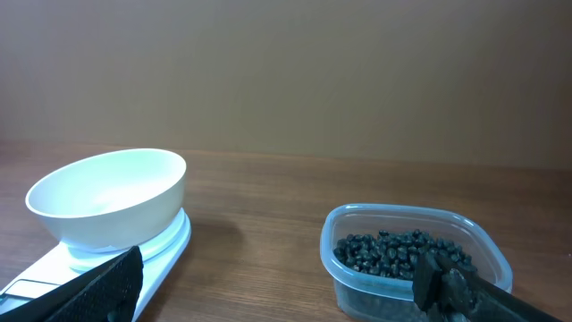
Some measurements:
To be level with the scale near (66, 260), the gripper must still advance 175 millimetres.
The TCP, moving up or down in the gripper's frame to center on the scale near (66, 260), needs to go 167 millimetres down.
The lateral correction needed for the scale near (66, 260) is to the left.
